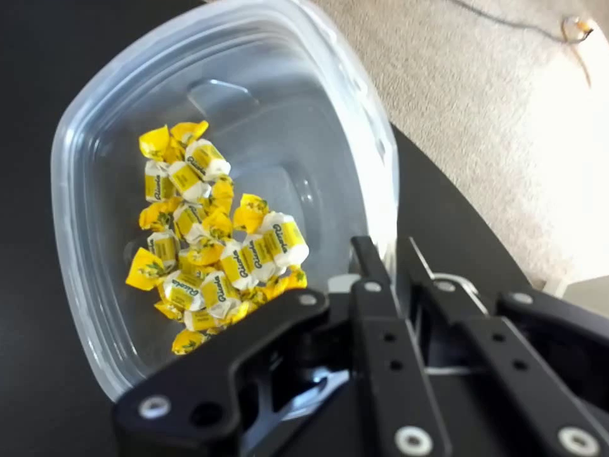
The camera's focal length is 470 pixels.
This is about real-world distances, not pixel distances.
From pixel (381,416), how far is pixel (550,215)?
=> 158 cm
Who's closer to the camera, pixel (215,87) or pixel (562,286)?
=> Pixel (215,87)
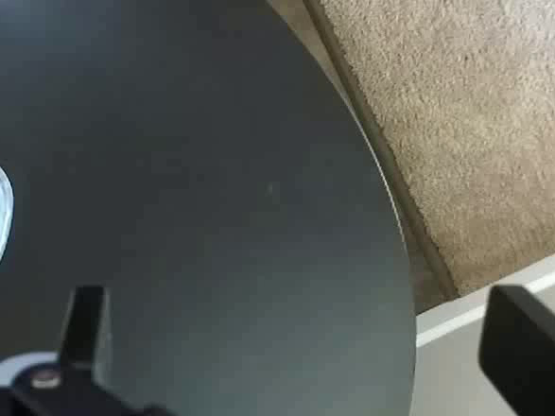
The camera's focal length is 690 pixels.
From pixel (527,212), how far is pixel (57,335)?
=> 112 cm
Who's closer to the camera, pixel (527,212) or pixel (359,169)?
=> Pixel (359,169)
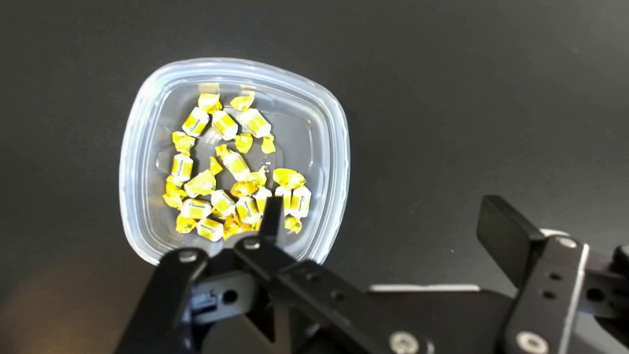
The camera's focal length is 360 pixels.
From pixel (163,61), how far is pixel (417,38)?
=> 23 cm
